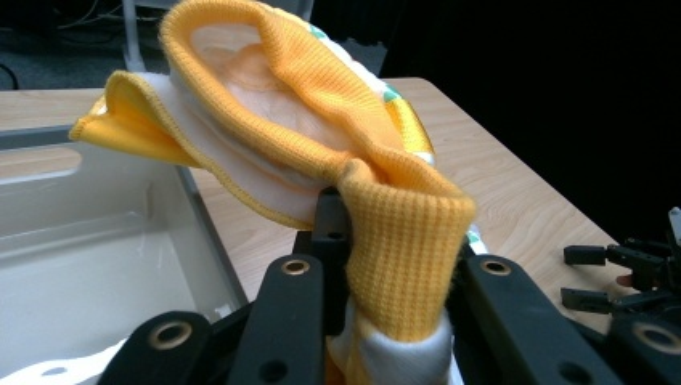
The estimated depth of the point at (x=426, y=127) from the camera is 21.4 inches.
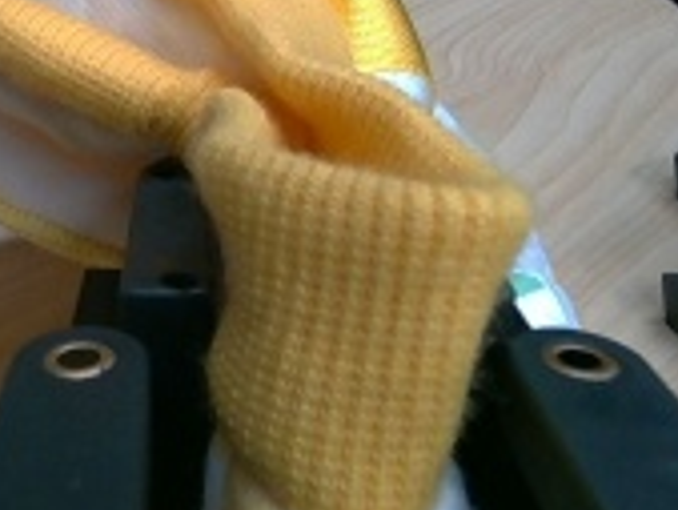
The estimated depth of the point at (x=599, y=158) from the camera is 14.3 inches.
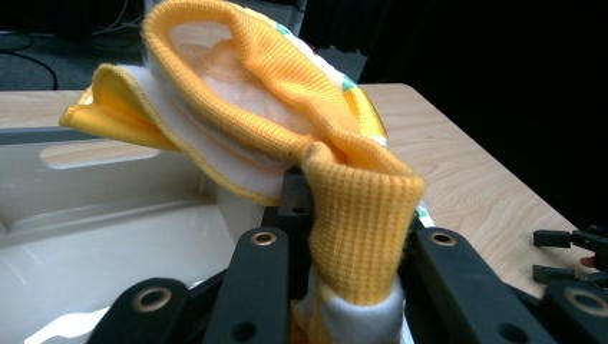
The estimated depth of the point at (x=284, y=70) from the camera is 4.2 inches.
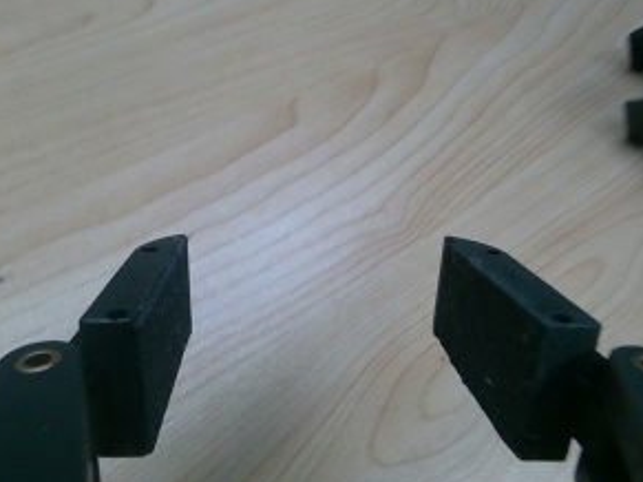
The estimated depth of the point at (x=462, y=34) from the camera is 11.0 inches.
